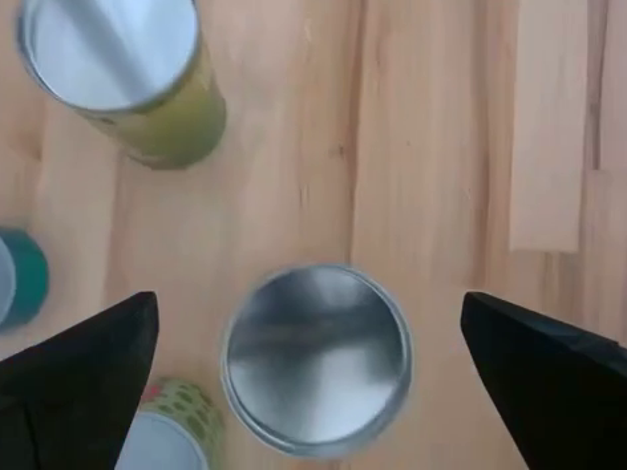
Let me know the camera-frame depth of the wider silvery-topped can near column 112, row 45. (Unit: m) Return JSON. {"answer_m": 0.157}
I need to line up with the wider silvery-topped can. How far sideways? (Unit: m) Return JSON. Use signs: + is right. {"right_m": -0.071}
